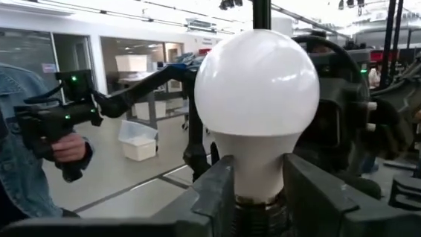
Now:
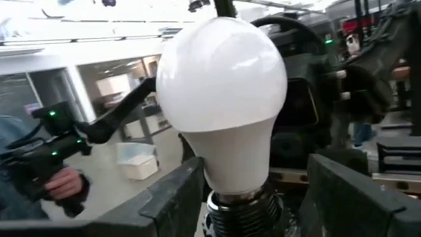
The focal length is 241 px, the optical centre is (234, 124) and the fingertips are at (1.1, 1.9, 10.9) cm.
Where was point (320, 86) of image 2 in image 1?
[348, 112]
